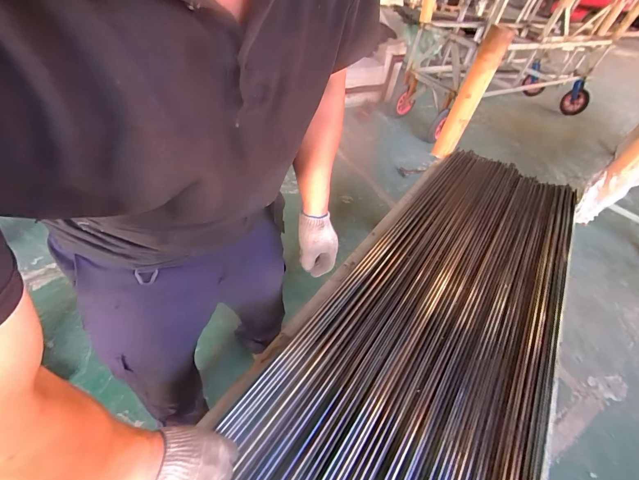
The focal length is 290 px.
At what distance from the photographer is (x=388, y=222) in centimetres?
103.8

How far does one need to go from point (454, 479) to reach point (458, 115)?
1209 millimetres

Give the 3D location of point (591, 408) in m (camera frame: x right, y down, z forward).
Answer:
(1.119, 0.692, 1.212)

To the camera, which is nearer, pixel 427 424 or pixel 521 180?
pixel 427 424

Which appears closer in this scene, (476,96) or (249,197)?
(249,197)

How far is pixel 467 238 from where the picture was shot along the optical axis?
3.252 ft

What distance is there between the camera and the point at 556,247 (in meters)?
0.974

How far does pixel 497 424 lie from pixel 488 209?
77.8cm

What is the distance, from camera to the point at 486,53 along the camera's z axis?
1054 millimetres

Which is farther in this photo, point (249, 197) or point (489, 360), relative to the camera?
point (489, 360)

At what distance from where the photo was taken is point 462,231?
1.003 m

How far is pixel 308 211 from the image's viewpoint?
1.927ft

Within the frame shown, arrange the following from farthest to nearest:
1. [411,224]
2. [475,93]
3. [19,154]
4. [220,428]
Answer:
[475,93] → [411,224] → [220,428] → [19,154]

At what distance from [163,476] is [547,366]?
0.813 m

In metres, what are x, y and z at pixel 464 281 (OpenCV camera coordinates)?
(0.423, 0.121, 0.856)

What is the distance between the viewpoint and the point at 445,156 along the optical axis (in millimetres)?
1342

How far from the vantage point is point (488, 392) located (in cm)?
65.1

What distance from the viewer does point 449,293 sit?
81.7 cm

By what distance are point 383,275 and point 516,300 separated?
0.385m

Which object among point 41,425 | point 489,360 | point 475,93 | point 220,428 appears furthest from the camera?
point 475,93

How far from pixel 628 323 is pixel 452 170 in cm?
119.2

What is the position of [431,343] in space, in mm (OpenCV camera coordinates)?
(272, 250, 715)

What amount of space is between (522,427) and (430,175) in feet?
3.130
